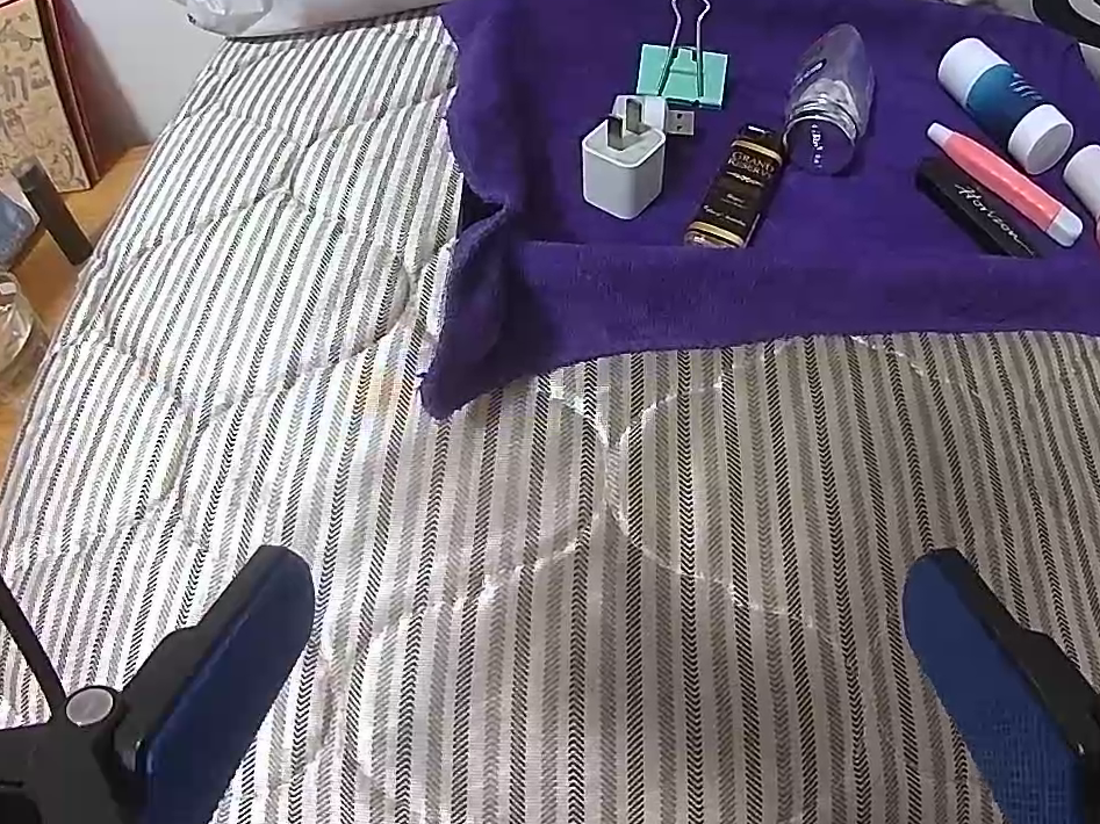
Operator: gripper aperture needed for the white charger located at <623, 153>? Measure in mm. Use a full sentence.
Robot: The white charger located at <623, 153> has a width of 31 mm.
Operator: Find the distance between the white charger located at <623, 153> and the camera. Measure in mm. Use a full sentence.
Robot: Looking through the camera, the white charger located at <623, 153> is about 263 mm away.
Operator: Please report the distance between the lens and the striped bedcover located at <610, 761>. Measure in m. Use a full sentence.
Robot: The range from the camera to the striped bedcover located at <610, 761> is 0.172 m.
